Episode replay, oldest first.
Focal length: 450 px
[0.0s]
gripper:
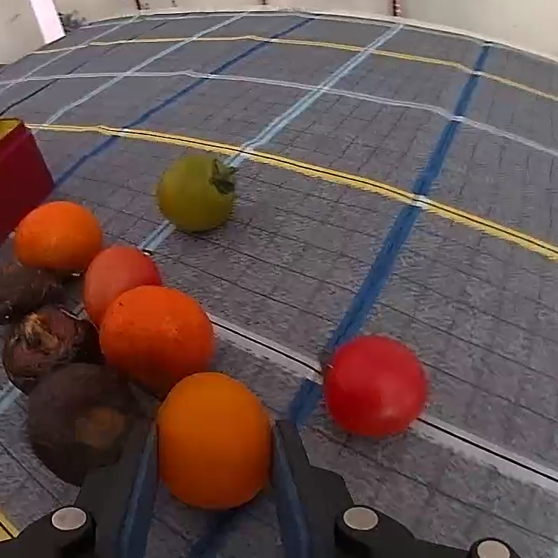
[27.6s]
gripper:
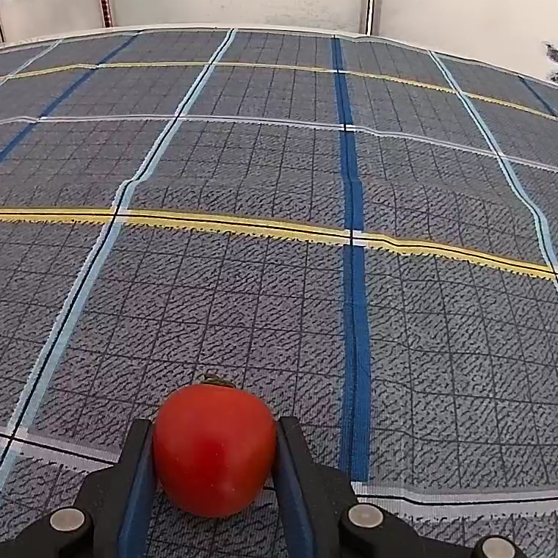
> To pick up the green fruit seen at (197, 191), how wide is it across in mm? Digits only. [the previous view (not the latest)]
36
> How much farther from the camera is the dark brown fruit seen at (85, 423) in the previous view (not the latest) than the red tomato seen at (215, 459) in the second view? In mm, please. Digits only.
31
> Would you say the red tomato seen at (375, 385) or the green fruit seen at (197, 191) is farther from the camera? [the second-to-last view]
green fruit
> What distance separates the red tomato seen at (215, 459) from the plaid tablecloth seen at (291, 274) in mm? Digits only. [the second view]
92
